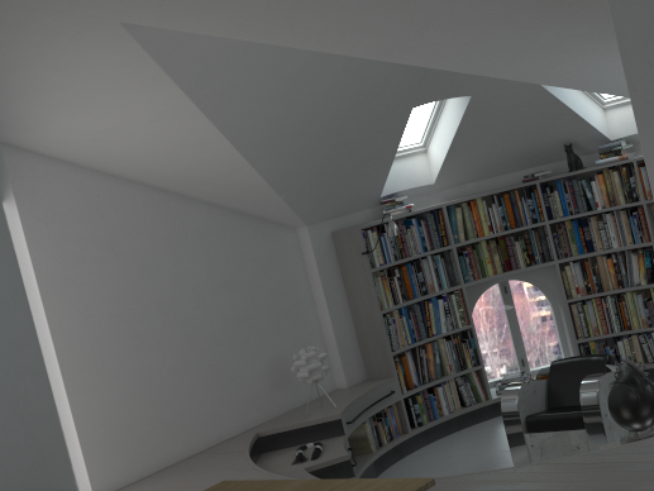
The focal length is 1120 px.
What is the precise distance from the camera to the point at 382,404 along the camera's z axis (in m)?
9.70

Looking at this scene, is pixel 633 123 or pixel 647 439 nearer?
pixel 647 439

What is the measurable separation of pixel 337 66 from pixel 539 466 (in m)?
3.23

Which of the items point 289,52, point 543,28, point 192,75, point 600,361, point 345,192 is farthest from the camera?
point 345,192

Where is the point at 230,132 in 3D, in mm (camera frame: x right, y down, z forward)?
(-648, -769, 7676)

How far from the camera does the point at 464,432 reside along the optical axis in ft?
33.3

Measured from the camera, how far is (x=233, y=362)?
363 inches

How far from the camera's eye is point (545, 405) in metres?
8.63

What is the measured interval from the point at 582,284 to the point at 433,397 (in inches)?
68.9

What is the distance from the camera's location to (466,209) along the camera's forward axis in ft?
34.0

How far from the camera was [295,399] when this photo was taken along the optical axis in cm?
964

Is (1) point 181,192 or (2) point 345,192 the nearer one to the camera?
(1) point 181,192

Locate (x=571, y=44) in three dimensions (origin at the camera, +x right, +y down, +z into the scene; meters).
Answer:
(1.31, -1.08, 5.94)

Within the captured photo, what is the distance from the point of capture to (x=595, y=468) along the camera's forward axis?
579cm

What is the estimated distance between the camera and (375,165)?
971 centimetres

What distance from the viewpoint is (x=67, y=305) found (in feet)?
26.9

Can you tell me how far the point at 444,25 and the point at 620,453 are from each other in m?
2.46

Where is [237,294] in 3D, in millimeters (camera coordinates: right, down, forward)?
(-735, 401, 9354)

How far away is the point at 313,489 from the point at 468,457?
5725mm

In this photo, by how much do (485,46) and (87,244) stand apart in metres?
3.69

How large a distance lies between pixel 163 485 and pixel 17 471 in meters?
1.40

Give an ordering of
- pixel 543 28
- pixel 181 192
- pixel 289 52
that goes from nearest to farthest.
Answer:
pixel 543 28, pixel 289 52, pixel 181 192

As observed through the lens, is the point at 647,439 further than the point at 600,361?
No
